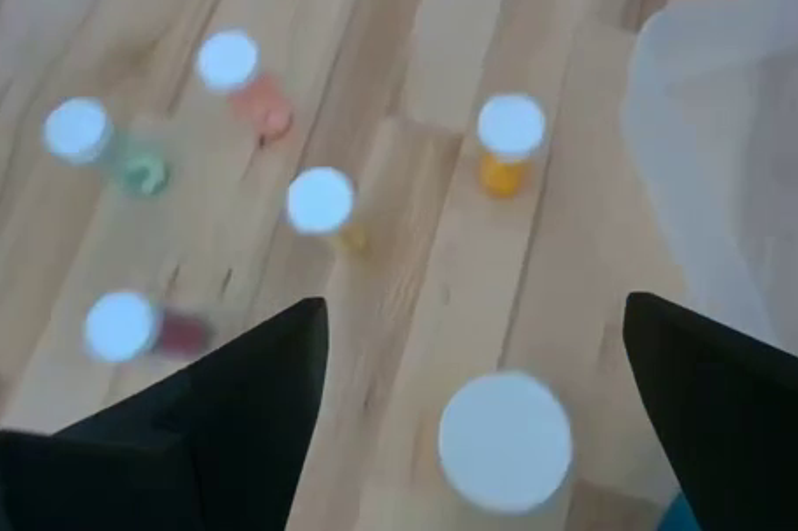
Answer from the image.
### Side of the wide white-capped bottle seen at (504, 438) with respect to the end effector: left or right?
right

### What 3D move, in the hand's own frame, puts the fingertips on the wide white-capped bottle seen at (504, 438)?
right by 0.7 inches, down by 3.1 inches, forward by 2.3 inches

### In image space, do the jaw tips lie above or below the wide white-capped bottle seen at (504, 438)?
above

